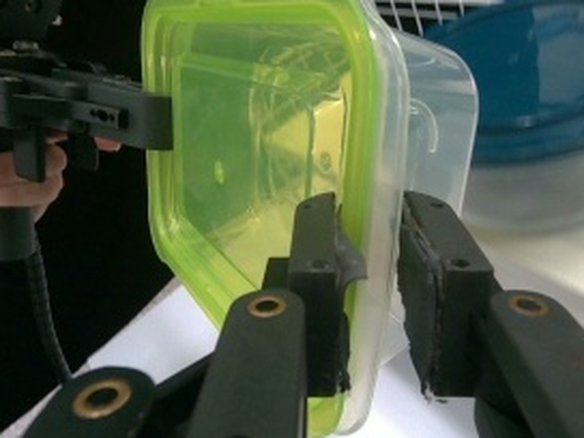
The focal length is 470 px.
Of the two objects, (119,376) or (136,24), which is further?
(136,24)

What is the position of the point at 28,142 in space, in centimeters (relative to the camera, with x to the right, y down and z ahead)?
(-11.6, -3.4, 21.4)

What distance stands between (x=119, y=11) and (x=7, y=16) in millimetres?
1002

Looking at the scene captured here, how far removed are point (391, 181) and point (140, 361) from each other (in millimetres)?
552

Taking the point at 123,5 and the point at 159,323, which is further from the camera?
the point at 123,5

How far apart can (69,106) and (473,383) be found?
0.628ft

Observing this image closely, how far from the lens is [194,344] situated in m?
0.561

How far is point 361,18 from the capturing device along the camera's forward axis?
8.7 cm

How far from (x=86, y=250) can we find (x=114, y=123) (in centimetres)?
120.0

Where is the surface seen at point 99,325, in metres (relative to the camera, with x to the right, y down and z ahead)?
(-0.553, 0.307, 1.401)

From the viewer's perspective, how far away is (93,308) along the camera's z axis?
1.368 metres

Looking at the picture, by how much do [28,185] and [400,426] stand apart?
332 mm

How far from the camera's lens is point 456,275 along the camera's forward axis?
0.236ft

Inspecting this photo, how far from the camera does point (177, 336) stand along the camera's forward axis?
581mm

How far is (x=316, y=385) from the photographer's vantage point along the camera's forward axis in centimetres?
8.2

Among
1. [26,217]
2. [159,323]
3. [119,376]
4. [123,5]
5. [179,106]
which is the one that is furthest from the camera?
[123,5]

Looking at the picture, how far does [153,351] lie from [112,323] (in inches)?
36.64

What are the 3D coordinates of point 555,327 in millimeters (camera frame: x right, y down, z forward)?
(37, 15, 63)

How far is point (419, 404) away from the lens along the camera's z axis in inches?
15.72

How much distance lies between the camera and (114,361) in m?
0.595

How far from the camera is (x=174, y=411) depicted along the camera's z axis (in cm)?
6.5

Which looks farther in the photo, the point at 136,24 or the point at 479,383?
the point at 136,24

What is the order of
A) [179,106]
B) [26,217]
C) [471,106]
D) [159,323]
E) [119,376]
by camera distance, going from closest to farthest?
[119,376], [471,106], [179,106], [26,217], [159,323]
